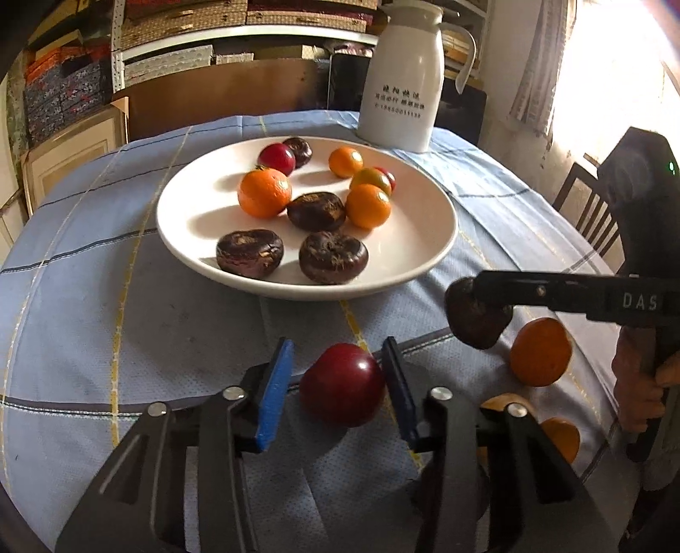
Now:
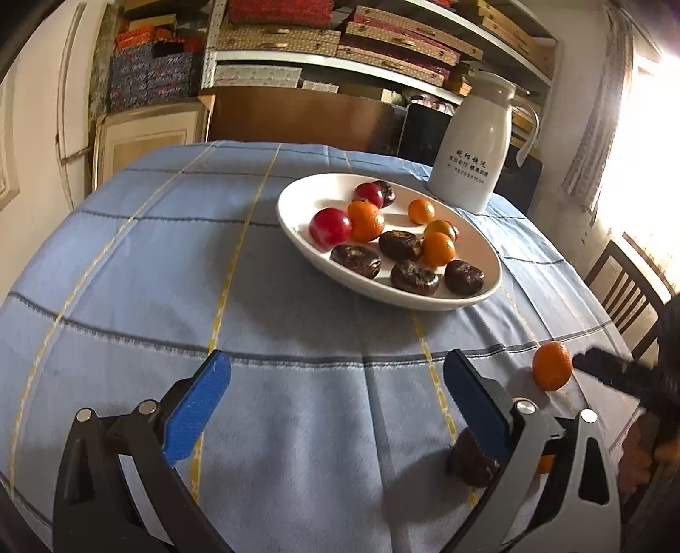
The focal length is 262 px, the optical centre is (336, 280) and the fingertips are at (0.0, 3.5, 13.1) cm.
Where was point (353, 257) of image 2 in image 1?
[238, 249]
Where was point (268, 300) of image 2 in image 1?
[160, 328]
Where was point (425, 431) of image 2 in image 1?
[376, 463]
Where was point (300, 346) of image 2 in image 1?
[198, 381]
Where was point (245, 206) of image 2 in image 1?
[142, 212]
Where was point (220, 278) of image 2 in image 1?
[114, 312]
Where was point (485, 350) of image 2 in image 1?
[448, 328]
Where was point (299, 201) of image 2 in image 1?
[194, 189]
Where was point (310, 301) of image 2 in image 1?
[205, 317]
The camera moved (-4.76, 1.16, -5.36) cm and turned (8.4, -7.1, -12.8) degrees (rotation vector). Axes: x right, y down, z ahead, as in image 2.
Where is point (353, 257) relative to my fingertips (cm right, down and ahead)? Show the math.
Match in image 1: (238, 249)
Lens distortion: small
Corrected for the turn = (238, 249) rotated by (-8.4, 7.1, 12.8) degrees = (279, 271)
Shift in x = 279 - 353 = -74 px
Pixels from centre = 279 - 336 = -57 px
Depth = (focal length * move right - pixels from centre * move ahead) / shift = (262 * (-4.76) - (-57) * (-5.36)) / (-74) = (-1247.12 - 305.52) / (-74) = -1552.64 / (-74) = 21.0 cm
Right of the camera = (x - centre x) * depth / focal length = (353 - 336) * 21.0 / 262 = 1.4 cm
Down from the camera = (y - centre y) * depth / focal length = (257 - 280) * 21.0 / 262 = -1.8 cm
Offset = (right, down, depth) - fingertips = (1.4, -1.8, 21.0) - (0.0, 3.5, 13.1) = (1.4, -5.3, 7.9) cm
If I closed now, would that point be between the fingertips? no
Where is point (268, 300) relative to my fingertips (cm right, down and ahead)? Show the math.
Match in image 1: (160, 328)
Lens distortion: too large to triangulate
Depth by eye ≈ 20.1 cm
Right of the camera = (x - centre x) * depth / focal length = (268 - 336) * 20.1 / 262 = -5.2 cm
Down from the camera = (y - centre y) * depth / focal length = (300 - 280) * 20.1 / 262 = 1.5 cm
Offset = (right, down, depth) - fingertips = (-5.2, 1.5, 20.1) - (0.0, 3.5, 13.1) = (-5.2, -2.0, 7.0) cm
If I closed now, would that point be between the fingertips? no
